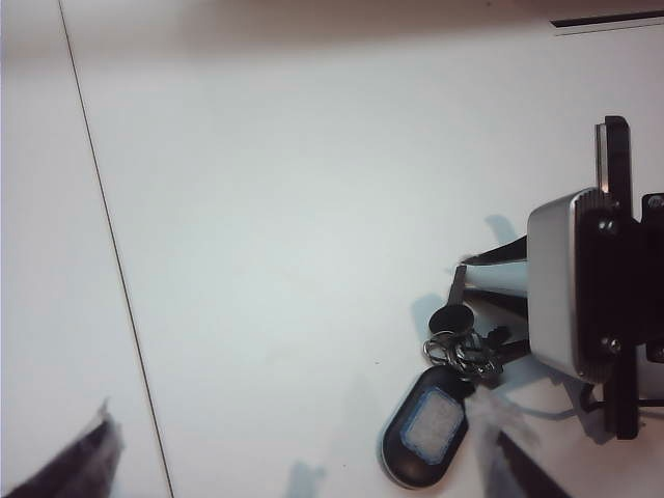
Prompt: Should the gripper translate right or left in the image frame to decrease separation from the fob at x=430, y=430?
Response: Right.

Prompt: fingertips to the left of the keys at x=459, y=347? (Y/N)
Response: Y.

Prompt: Ignoring left and right, is the fob at x=430, y=430 up or down from the keys at x=459, y=347 in the picture?
Response: Down.

